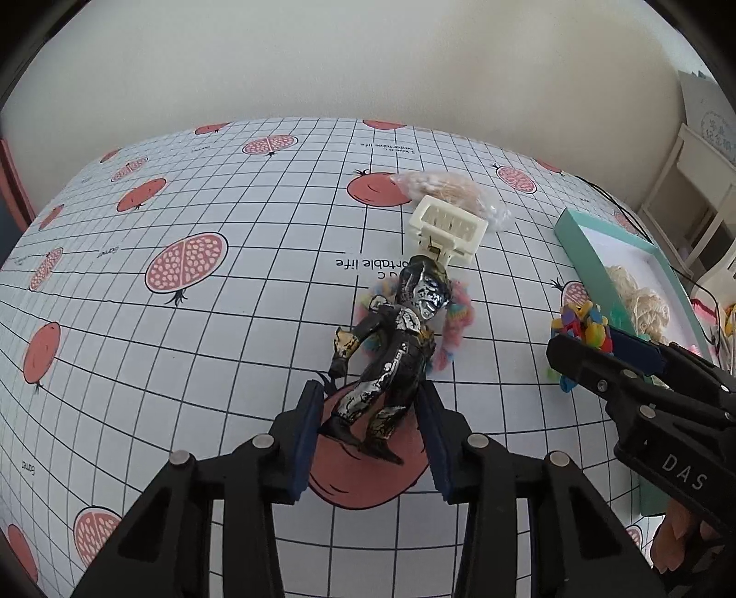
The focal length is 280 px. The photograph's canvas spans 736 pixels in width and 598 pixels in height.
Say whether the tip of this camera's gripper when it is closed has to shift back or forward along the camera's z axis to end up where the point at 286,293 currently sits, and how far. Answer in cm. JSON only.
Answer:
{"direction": "forward", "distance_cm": 3.8}

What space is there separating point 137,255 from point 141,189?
14.9 centimetres

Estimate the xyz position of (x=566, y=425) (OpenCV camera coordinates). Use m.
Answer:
(0.122, 0.067, 0.132)

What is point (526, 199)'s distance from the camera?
27.4 cm

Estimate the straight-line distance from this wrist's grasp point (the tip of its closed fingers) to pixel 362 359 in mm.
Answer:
22

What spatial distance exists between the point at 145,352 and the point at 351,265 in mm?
149

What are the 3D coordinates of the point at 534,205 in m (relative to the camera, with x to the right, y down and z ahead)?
(0.196, -0.130, 0.269)

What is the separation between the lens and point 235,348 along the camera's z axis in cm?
14.5

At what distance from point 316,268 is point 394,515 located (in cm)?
15.1

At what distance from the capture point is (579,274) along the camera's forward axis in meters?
0.21

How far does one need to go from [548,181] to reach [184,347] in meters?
0.48

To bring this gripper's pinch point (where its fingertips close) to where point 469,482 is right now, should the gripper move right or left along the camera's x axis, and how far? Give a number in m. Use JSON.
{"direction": "right", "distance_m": 0.028}

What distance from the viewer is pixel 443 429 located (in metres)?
0.08

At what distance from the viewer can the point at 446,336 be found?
143 millimetres

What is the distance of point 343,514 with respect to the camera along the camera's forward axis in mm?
104

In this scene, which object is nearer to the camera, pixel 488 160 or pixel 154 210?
pixel 154 210

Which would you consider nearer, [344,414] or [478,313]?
[344,414]

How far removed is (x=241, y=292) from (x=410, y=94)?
1.424 ft

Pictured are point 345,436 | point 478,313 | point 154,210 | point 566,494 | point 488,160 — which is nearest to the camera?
point 566,494

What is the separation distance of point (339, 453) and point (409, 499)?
0.130 feet

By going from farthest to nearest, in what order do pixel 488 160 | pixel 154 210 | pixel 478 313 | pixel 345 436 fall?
1. pixel 488 160
2. pixel 154 210
3. pixel 478 313
4. pixel 345 436

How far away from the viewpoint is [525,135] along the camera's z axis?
382 mm

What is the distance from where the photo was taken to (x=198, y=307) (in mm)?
158

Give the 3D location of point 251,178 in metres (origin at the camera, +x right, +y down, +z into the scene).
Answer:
(-0.117, -0.141, 0.246)

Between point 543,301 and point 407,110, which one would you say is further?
point 407,110

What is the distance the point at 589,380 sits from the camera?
0.09 m

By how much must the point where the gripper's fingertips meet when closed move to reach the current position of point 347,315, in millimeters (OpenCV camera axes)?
(-11, -35, 33)
